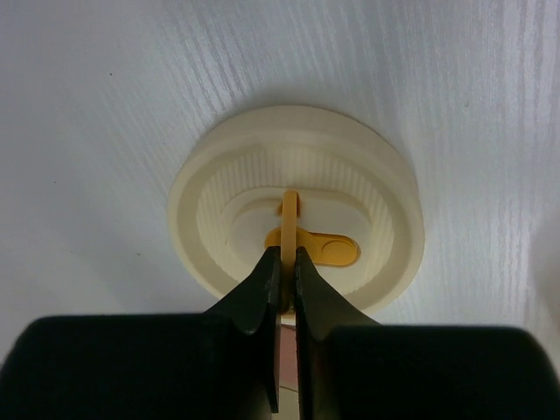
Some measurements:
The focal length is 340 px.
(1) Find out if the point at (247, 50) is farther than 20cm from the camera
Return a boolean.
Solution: false
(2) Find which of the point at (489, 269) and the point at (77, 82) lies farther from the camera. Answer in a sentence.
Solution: The farther one is the point at (489, 269).
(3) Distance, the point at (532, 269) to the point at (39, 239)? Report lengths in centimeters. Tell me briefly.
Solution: Straight line: 28.5cm.
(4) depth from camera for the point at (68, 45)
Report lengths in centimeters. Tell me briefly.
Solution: Looks like 13.4cm.
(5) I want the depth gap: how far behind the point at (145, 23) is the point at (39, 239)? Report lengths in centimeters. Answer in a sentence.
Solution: The gap is 9.2cm.
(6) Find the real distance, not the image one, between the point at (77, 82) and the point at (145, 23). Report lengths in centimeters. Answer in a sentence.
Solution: I'd say 4.4cm.
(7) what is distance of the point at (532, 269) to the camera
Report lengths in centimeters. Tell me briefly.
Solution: 16.9cm from the camera.
